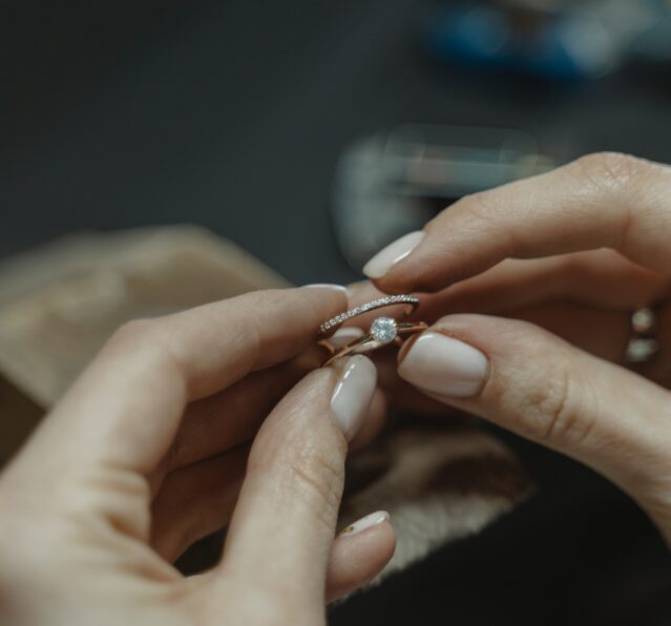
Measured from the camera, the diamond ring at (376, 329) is 20.6 centimetres away.
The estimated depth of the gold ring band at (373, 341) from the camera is 20.9 centimetres.
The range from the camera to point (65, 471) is 16.5 centimetres.
